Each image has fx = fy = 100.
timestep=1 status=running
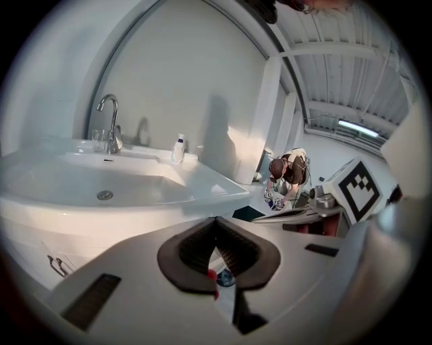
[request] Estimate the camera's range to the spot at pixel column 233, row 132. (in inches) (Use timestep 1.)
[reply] 39.8 inches
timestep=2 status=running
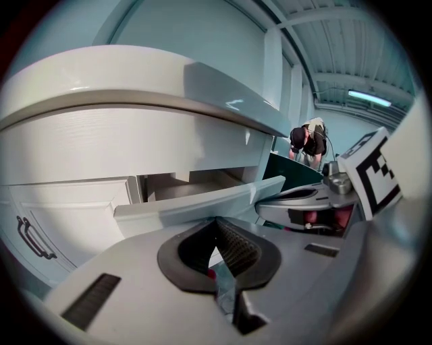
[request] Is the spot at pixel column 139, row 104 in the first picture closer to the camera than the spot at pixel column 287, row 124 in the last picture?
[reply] No
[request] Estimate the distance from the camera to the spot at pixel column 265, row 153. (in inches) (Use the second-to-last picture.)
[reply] 67.5 inches
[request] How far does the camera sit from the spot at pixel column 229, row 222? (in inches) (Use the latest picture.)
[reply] 3.6 inches
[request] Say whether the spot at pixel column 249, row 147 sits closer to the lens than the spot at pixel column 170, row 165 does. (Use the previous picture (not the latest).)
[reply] No
